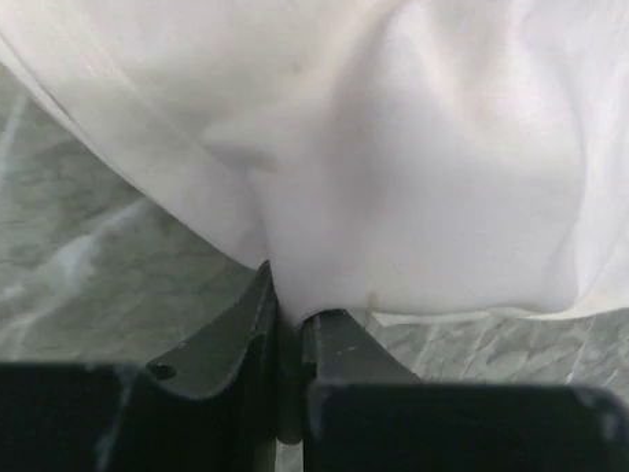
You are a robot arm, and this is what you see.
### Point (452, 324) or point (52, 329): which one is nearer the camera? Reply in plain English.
Going with point (52, 329).

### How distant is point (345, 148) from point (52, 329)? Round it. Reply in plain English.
roughly 11 centimeters

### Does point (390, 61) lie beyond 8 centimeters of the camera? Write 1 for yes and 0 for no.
1

